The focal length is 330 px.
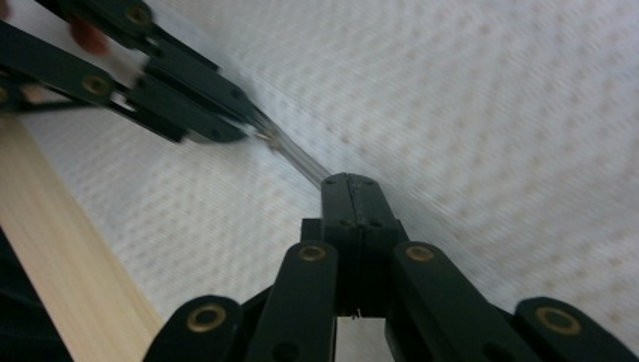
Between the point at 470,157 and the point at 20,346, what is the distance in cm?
26.2

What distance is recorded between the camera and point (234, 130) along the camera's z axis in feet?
0.374

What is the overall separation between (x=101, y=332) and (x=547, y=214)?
188mm

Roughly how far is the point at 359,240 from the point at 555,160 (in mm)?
68

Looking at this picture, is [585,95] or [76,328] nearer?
[585,95]

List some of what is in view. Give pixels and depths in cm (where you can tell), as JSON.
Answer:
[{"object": "light wooden bench", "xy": [67, 264], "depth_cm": 16.8}, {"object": "white mesh bag", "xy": [469, 113]}, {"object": "small zipper slider", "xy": [267, 136], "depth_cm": 13.1}]

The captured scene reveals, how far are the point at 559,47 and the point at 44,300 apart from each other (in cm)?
25.0

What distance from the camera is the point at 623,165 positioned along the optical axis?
88mm

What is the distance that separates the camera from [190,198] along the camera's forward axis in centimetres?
14.1

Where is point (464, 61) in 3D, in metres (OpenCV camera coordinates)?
(0.049, -0.040, 0.109)

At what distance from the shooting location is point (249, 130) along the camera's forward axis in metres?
0.124

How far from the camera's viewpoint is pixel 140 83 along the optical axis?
9.9 cm

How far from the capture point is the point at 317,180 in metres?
0.122

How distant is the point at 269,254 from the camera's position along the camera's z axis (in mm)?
124

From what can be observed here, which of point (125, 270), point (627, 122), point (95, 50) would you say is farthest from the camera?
point (125, 270)

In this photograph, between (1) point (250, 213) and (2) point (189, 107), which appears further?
(1) point (250, 213)

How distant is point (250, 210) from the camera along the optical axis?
0.426ft

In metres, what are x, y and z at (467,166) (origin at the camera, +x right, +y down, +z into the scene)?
(0.047, -0.004, 0.104)
